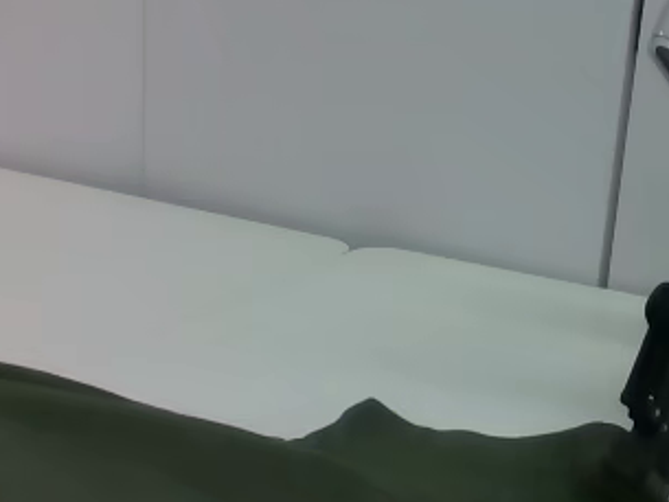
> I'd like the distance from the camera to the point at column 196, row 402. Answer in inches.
Roughly 24 inches.
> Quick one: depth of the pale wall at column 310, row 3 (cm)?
Roughly 89 centimeters.
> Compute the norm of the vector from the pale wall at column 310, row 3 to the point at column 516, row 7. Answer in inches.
Roughly 6 inches.
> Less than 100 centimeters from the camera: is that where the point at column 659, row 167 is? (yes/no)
Yes.
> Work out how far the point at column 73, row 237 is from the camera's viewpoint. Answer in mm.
Roughly 868 millimeters.
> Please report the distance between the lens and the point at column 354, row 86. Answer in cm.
Roughly 88 centimeters.
